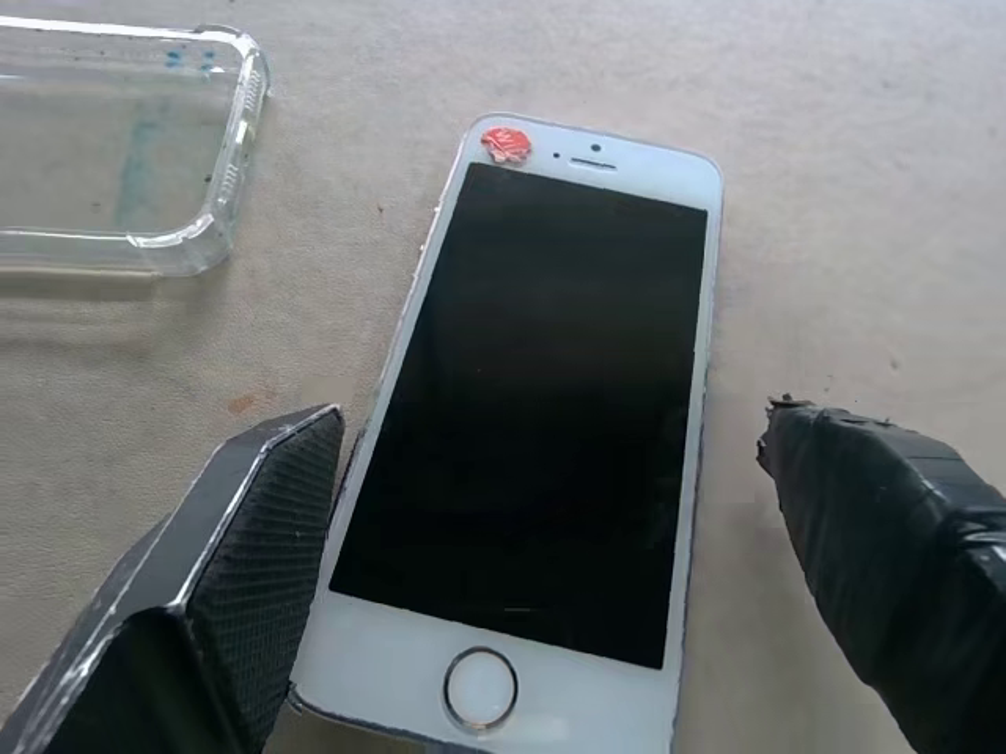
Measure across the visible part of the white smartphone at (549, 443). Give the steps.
True size ≈ 5.6 cm
Edge pixels: (373, 406), (696, 474)
Size in pixels = sqrt((696 - 373)^2 + (474 - 406)^2) = 330 px
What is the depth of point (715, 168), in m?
0.141
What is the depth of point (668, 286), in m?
0.123
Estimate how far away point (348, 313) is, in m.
0.121
